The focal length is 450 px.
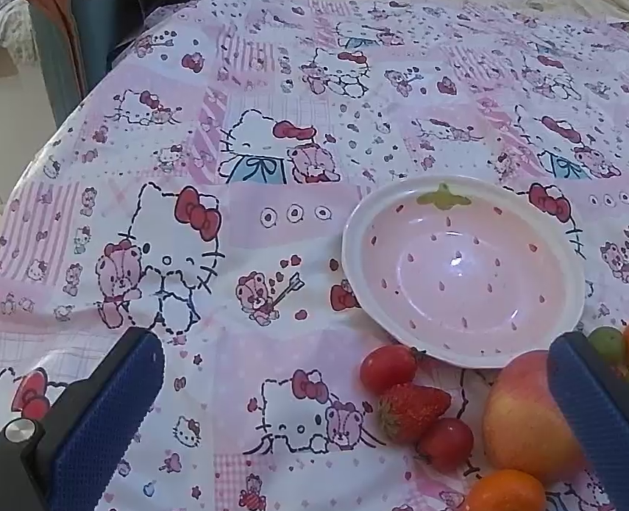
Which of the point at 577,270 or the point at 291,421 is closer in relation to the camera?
the point at 291,421

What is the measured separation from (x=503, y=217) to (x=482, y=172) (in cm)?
5.9

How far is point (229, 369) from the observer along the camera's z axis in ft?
0.88

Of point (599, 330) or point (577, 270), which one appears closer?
point (599, 330)

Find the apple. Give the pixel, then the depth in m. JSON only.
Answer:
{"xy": [523, 431], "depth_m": 0.208}

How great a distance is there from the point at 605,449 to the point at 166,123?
437 mm

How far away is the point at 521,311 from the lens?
1.089ft

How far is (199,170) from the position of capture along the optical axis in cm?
38.1

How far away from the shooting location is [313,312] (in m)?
0.32

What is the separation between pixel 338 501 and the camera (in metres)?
0.23

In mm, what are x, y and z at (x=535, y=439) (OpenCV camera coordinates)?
(112, 100, 203)

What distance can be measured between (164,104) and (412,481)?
41.5 cm

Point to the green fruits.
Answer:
[607, 341]

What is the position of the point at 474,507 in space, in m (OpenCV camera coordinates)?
(0.077, 0.131, 0.195)

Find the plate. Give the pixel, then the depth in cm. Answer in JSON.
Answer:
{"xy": [373, 298], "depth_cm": 32.7}

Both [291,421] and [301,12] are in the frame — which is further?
[301,12]

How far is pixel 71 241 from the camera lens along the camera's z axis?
0.33 metres

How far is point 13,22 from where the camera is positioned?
1.852ft

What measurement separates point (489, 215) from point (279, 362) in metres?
0.24

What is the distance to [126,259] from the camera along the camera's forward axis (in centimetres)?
32.5
